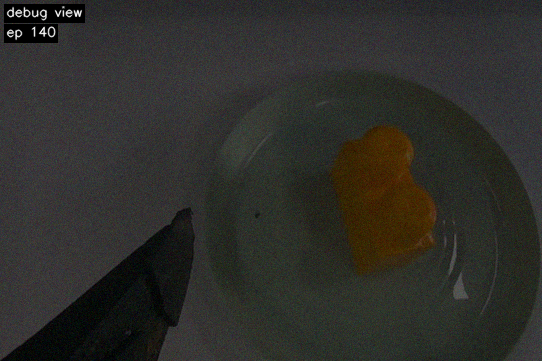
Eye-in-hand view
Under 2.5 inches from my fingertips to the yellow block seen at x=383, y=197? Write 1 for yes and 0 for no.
0
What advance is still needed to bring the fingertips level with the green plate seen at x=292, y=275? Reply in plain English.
About 3.5 inches, forward only.
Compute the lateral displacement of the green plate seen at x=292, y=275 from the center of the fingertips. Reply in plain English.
Just about 1.3 inches to the left.
